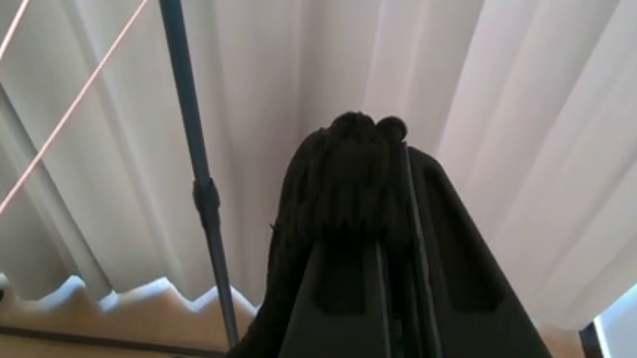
**Question:** Depth estimate for the spot at pixel <172, 258>, please.
1. 125.7cm
2. 254.9cm
**Answer:** 1.

**Question:** Hey, which is nearer the camera, the spot at pixel <554, 92> or the spot at pixel <179, 178>?
1. the spot at pixel <554, 92>
2. the spot at pixel <179, 178>
**Answer:** 1.

**Question:** how far away is the spot at pixel <274, 61> from the camera in this shot
1. 217.7cm
2. 49.0cm
3. 80.5cm
4. 132.4cm
**Answer:** 3.

**Question:** What's the length of the vector from the spot at pixel <90, 36> to the spot at pixel <48, 293>?
1. 296.8cm
2. 169.5cm
3. 96.9cm
4. 519.5cm
**Answer:** 3.

**Question:** How far does the spot at pixel <172, 258> sit from the spot at pixel <274, 61>?
1. 67.3cm
2. 14.8cm
3. 31.5cm
**Answer:** 1.

**Question:** how far away is the spot at pixel <478, 55> from the camera in this shot
1. 73.1cm
2. 132.0cm
**Answer:** 1.

**Question:** Can you tell me which is farther away, the spot at pixel <48, 293> or the spot at pixel <90, 36>?
1. the spot at pixel <48, 293>
2. the spot at pixel <90, 36>
**Answer:** 1.

